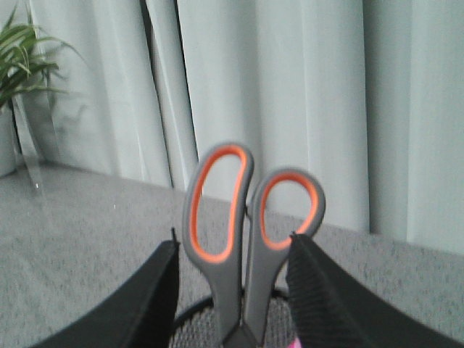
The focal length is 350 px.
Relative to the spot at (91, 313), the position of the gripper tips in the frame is higher.
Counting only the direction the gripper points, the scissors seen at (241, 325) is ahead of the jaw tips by 4.6 cm.
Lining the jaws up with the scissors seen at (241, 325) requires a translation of 0.3 cm to the right and 7.2 cm down.
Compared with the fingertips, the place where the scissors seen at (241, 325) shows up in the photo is lower.
